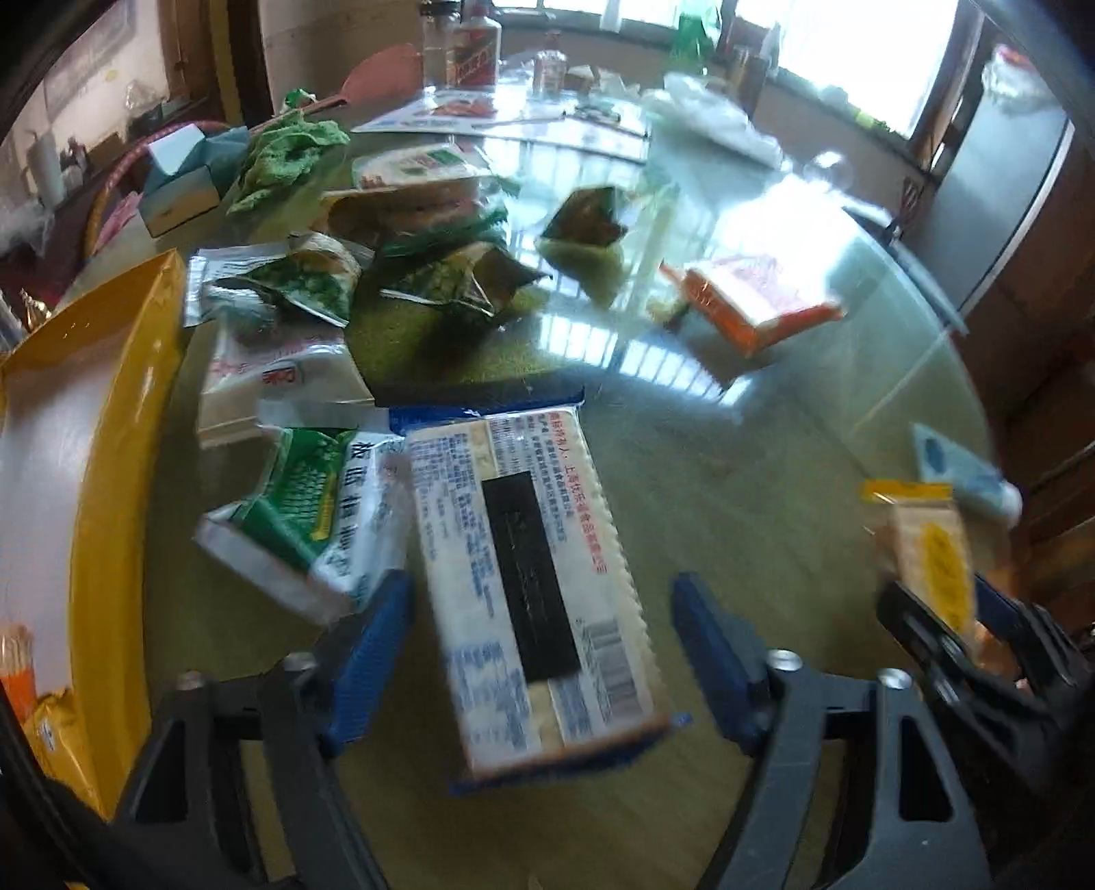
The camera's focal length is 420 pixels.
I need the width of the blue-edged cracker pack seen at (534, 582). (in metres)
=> roughly 0.054 m
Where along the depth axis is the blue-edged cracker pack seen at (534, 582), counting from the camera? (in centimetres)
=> roughly 10.8 cm
